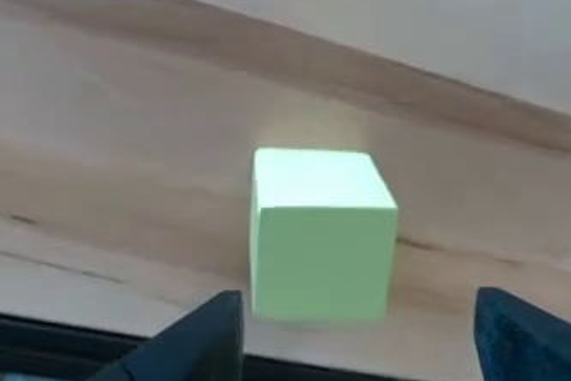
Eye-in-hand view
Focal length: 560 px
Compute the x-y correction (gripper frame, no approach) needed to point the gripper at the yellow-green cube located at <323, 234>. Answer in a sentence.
To line the gripper up with the yellow-green cube located at <323, 234>, it should move 0.8 centimetres left and 1.1 centimetres up.

